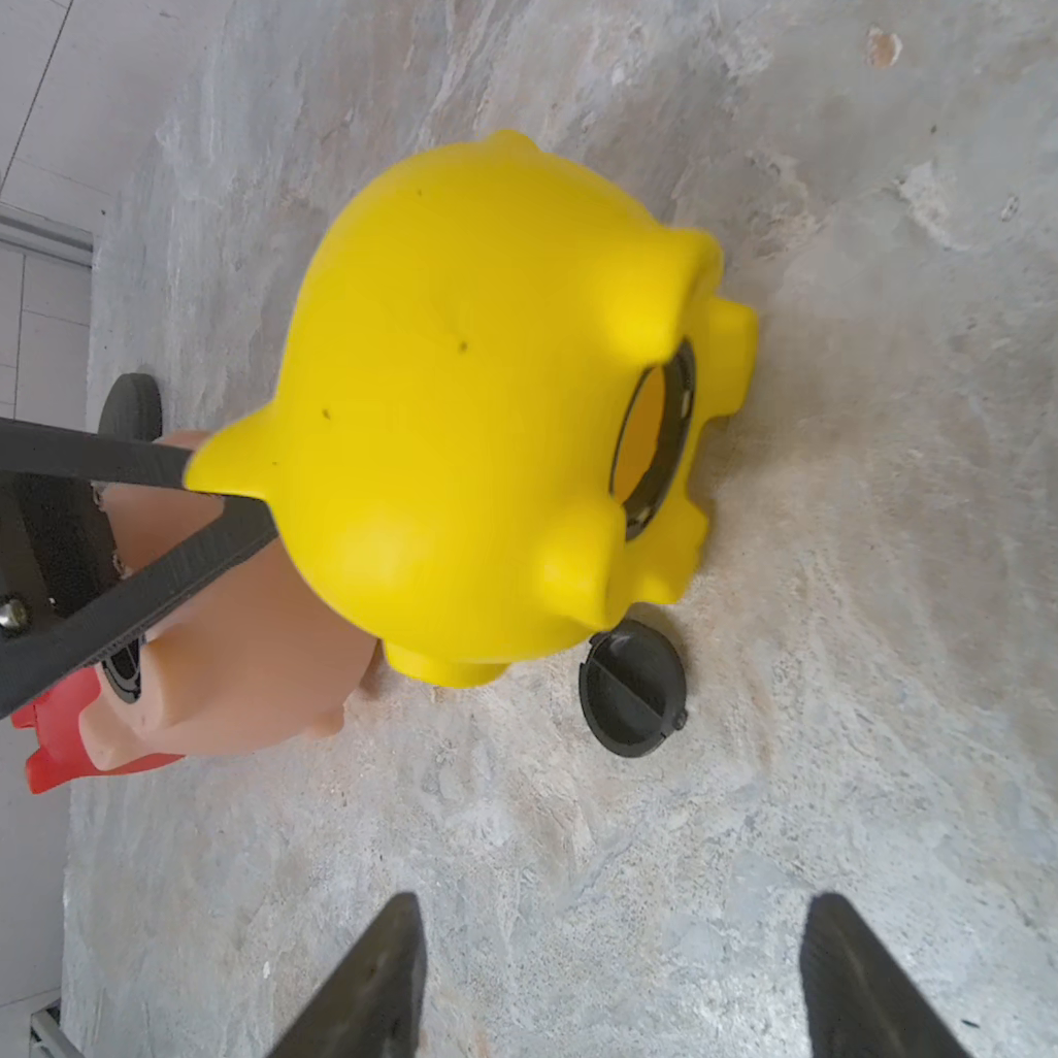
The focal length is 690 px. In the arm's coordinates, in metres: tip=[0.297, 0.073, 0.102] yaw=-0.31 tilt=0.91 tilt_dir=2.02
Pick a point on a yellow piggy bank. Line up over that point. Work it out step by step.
Yellow piggy bank: at (516, 342)
Where the gripper would land: (871, 807)
Gap right in the image ≈ -0.024 m
Gap up in the image ≈ 0.084 m
Image right, in the arm's axes = (cos(yaw), sin(yaw)) = (cos(-0.31), sin(-0.31)) = (0.952, -0.305)
Image up, in the arm's axes = (-sin(yaw), cos(yaw)) = (0.305, 0.952)
Move = gap right × image right + gap up × image up = -0.024 × (0.952, -0.305) + 0.084 × (0.305, 0.952) = (0.003, 0.087) m
Target = tip + move = (0.297, 0.073) + (0.003, 0.087) = (0.300, 0.160) m
Length of the move = √(0.003² + 0.087²) = 0.087 m
Already lined up (within 0.02 m)? 0.087 ≥ 0.02, so no
